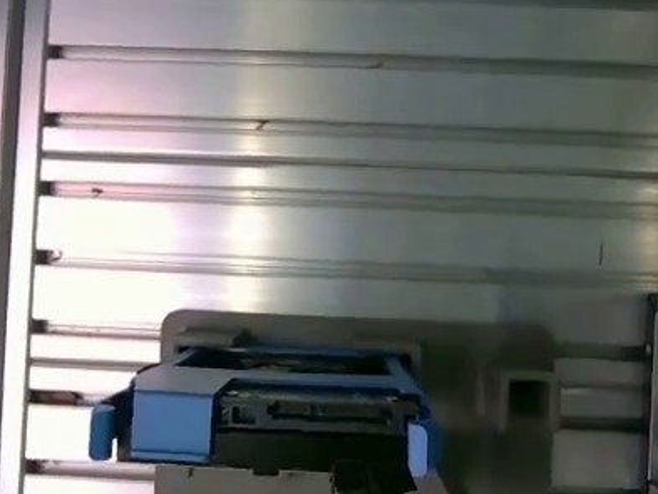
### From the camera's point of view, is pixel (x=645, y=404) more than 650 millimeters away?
No

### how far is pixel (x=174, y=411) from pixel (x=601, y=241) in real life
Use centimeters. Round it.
26

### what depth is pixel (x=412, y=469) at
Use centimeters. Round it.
21

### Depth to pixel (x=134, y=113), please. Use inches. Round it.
15

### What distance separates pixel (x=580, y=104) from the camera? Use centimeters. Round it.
38

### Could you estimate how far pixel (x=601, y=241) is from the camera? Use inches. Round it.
15

